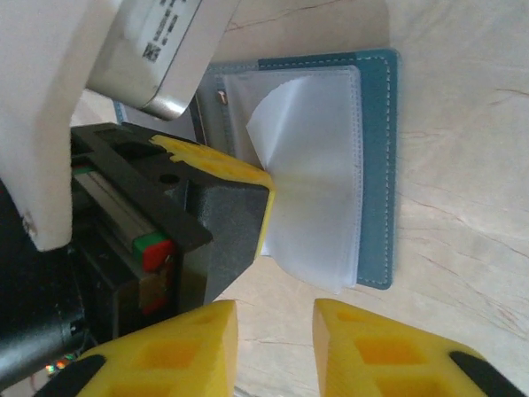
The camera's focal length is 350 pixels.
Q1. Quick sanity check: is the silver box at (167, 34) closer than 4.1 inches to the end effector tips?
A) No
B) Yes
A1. B

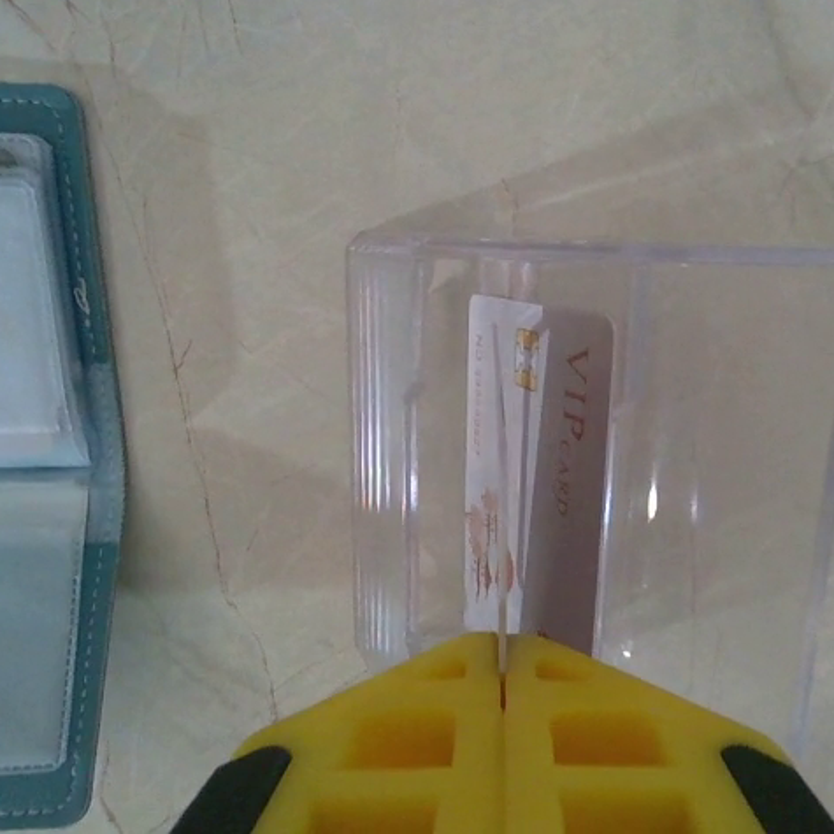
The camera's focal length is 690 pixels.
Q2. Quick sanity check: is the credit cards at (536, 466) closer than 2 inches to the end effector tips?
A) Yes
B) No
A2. A

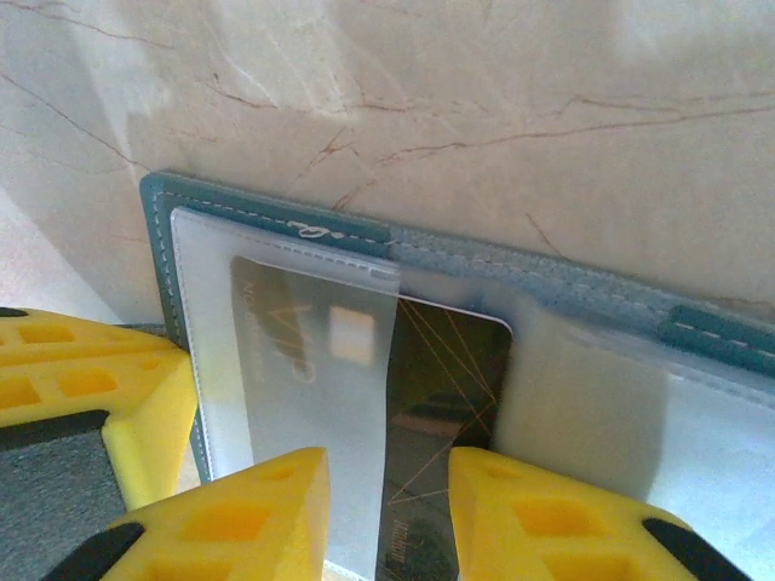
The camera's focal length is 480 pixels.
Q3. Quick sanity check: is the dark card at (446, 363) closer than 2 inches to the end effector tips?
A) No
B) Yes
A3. B

